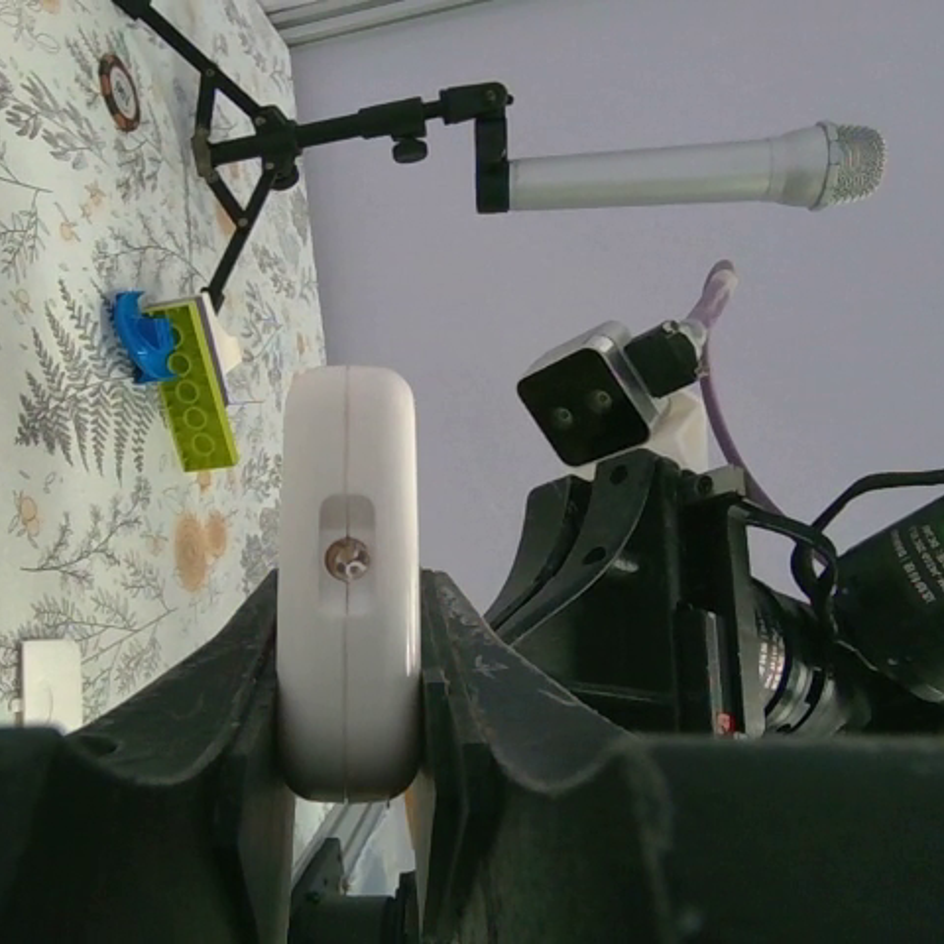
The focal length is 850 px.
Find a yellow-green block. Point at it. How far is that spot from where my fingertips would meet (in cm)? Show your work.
Where the fingertips would meet: pixel (365, 587), depth ≈ 14.9 cm
Yellow-green block: pixel (197, 408), depth ≈ 47.3 cm
Ahead = object depth - fingertip depth = 47.3 - 14.9 = 32.4 cm
Right of the fingertips ≈ -9.8 cm
Down from the fingertips ≈ -5.9 cm
Distance = sqrt(ahead^2 + right^2 + down^2) = sqrt(32.4^2 + (-9.8)^2 + (-5.9)^2) = 34.4 cm
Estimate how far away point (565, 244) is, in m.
0.83
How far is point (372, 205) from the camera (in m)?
0.86
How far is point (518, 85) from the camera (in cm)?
83.0
